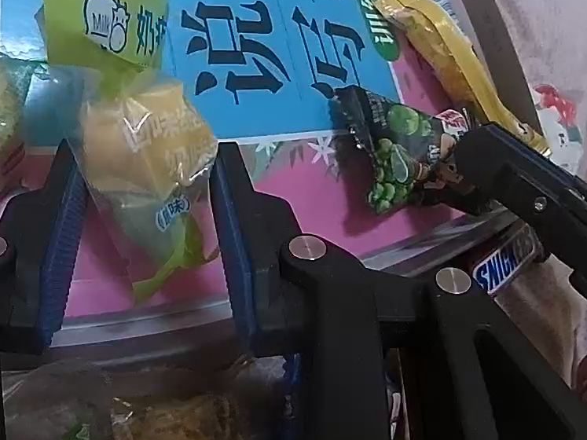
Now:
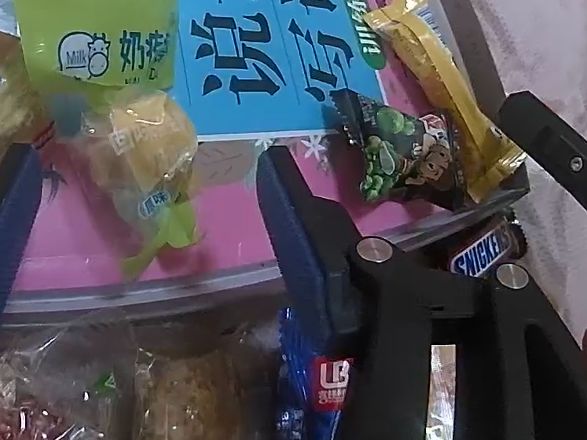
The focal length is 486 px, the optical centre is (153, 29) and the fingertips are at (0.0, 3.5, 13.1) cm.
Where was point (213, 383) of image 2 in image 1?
[203, 432]
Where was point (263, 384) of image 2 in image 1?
[263, 427]
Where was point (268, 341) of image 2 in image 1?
[270, 376]
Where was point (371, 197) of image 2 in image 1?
[381, 208]
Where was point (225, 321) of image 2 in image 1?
[222, 355]
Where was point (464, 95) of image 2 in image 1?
[485, 86]
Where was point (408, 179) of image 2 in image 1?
[426, 183]
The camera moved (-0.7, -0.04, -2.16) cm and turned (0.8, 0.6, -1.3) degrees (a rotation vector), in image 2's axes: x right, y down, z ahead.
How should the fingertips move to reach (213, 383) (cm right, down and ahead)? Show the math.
In image 1: (203, 432)
Lens distortion: too large to triangulate
Depth by eye: about 10.2 cm
Right of the camera: about 1.6 cm
Down from the camera: about 9.3 cm
Offset = (right, down, depth) - fingertips = (1.6, 9.3, 10.2) - (0.0, 3.5, 13.1) = (1.6, 5.8, -2.9) cm
Between the fingers? no
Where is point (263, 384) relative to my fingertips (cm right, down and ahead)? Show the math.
In image 1: (263, 427)
Lens distortion: too large to triangulate
Depth by eye: about 11.1 cm
Right of the camera: about 3.2 cm
Down from the camera: about 10.3 cm
Offset = (right, down, depth) - fingertips = (3.2, 10.3, 11.1) - (0.0, 3.5, 13.1) = (3.2, 6.8, -2.0) cm
Between the fingers? no
